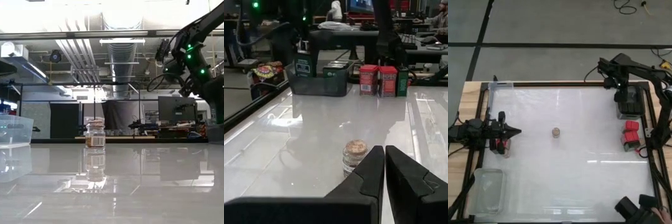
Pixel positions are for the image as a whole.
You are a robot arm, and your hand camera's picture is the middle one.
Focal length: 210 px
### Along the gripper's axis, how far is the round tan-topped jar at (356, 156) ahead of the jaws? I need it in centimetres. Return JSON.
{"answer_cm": 14.8}

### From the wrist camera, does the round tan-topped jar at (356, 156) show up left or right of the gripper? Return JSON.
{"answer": "left"}

